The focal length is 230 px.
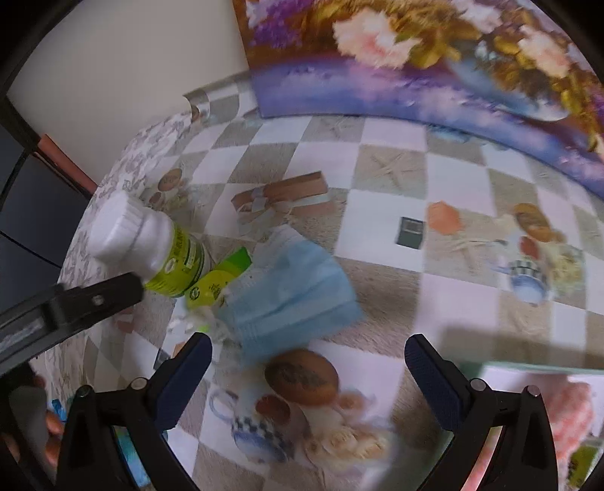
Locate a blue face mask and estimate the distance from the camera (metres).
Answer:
(290, 291), 0.137 metres

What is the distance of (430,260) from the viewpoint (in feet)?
0.498

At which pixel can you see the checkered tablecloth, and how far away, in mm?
(392, 159), 191 mm

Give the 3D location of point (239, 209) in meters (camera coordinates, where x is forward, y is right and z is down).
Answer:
(0.213, -0.065, -0.055)

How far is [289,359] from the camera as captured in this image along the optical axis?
0.153 meters

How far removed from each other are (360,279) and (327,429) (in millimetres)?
109

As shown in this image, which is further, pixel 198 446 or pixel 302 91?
pixel 302 91

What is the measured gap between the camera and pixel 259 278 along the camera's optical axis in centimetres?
14.4

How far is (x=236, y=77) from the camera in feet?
0.836

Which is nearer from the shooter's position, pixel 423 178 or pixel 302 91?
pixel 423 178

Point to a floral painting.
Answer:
(433,56)

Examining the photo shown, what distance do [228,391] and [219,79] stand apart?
417mm

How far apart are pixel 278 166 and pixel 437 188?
15.6 centimetres

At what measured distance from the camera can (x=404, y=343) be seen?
13.8 centimetres

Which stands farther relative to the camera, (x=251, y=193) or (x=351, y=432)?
(x=251, y=193)

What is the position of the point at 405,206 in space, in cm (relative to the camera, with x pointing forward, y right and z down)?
(17.1, 8.0, -4.8)

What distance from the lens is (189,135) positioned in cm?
31.3

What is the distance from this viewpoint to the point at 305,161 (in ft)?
0.704

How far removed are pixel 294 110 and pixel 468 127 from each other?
0.210 meters

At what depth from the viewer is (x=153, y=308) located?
199mm

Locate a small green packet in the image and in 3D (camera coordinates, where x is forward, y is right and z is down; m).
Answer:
[223,279], at (0.160, -0.060, 0.010)
